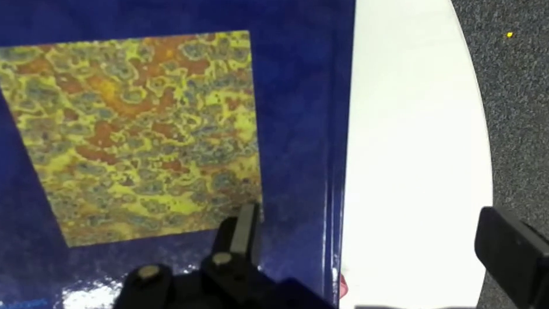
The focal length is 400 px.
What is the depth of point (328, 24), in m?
0.125
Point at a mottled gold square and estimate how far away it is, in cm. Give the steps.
Pixel: (132, 107)
Edge pixels: (26, 147), (255, 130)
Size in the image = √((255 − 26)² + (147 − 130)²) = 230 px
Physical size ≈ 7.4 cm
Depth = focal length × physical size / size in the image = 400 × 7.4 / 230 = 12.9 cm
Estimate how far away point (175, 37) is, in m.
0.118
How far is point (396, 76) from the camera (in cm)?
27.8
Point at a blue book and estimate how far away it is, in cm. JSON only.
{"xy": [134, 81], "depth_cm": 12.3}
